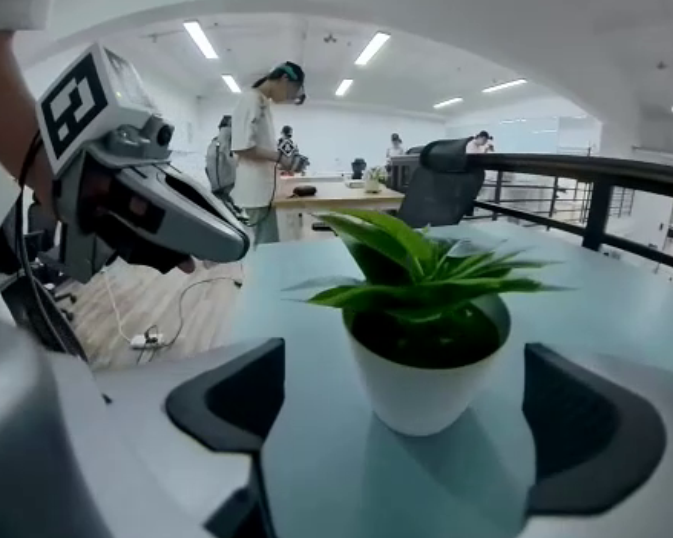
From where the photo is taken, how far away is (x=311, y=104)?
5407 millimetres

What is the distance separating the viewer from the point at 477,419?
0.147m

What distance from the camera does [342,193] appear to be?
1391 mm

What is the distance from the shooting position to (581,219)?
8.360 ft

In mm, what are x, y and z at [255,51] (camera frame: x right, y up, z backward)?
(-1919, 4163, -3488)

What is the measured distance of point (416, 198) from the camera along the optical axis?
1.022 metres

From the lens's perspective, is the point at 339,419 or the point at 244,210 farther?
the point at 244,210

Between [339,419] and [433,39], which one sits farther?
[433,39]

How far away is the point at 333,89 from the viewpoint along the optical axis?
5002 millimetres

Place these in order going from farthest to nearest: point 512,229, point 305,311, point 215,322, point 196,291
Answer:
point 196,291 > point 215,322 > point 512,229 > point 305,311

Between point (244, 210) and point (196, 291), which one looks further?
point (196, 291)

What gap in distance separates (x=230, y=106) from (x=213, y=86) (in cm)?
69.3

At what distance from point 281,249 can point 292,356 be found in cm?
33.5

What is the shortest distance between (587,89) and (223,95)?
26.132 ft

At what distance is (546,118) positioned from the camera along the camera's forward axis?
2998mm

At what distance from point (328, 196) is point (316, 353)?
45.34 inches

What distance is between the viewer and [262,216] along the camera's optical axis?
128.4 cm

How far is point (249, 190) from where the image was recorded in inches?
47.12

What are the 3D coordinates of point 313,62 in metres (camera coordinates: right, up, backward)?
(-0.791, 4.519, -4.061)

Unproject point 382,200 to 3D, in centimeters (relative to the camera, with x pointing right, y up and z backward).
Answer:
(25.6, 39.7, -127.1)

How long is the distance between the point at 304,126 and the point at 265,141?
220.40 inches

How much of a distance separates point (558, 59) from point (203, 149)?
784.3 centimetres

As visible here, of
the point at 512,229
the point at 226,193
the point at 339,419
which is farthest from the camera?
the point at 226,193
